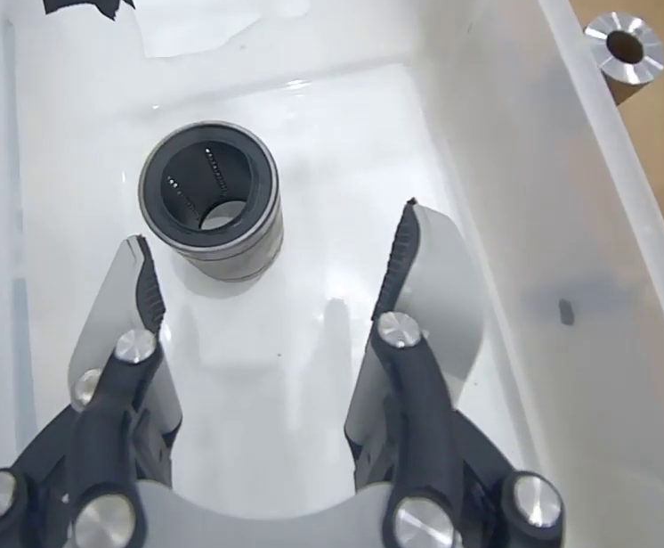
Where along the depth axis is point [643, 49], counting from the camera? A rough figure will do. 19 cm
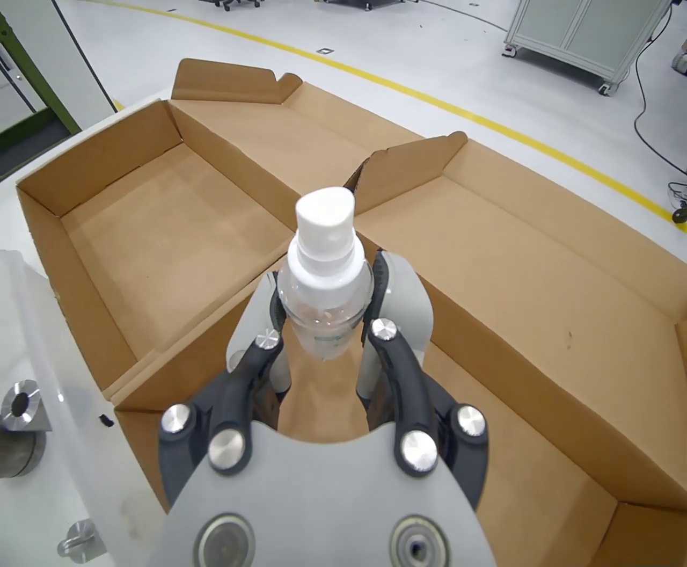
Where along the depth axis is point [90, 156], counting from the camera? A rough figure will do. 32 cm
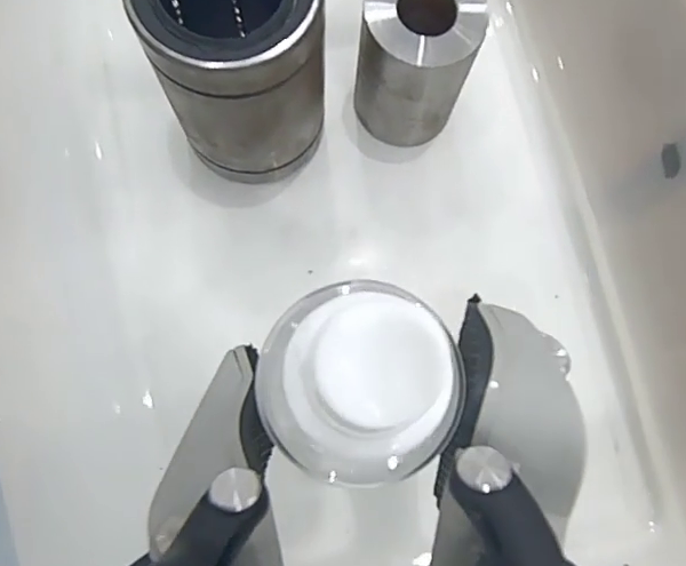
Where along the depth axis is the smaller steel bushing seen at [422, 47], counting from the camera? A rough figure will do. 17 cm
